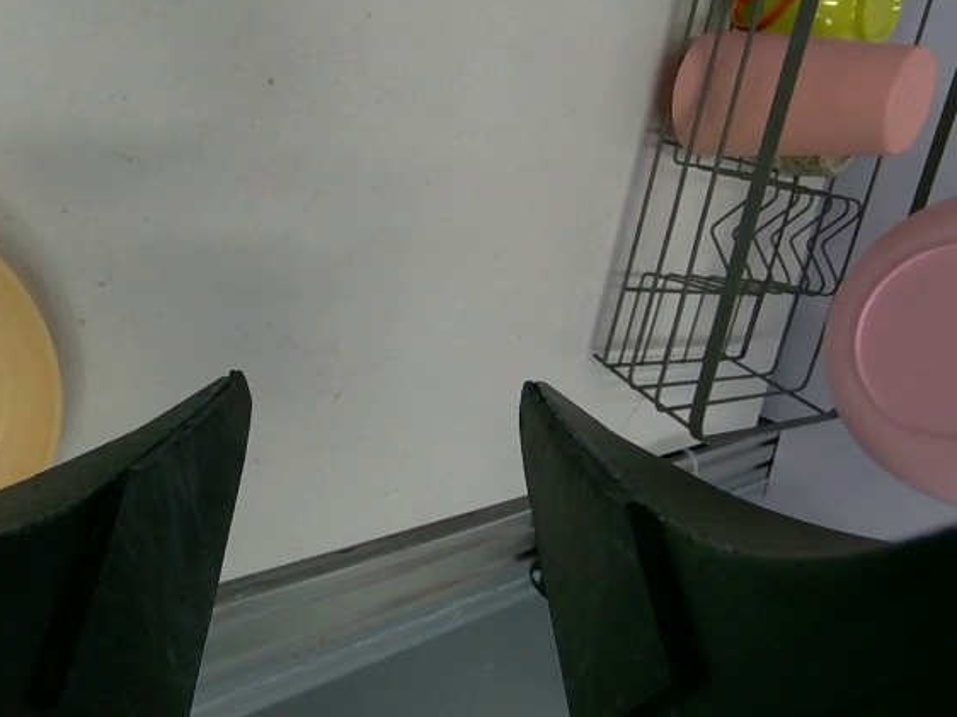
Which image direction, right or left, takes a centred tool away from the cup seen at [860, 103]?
left
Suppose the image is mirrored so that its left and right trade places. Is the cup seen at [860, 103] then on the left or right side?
left
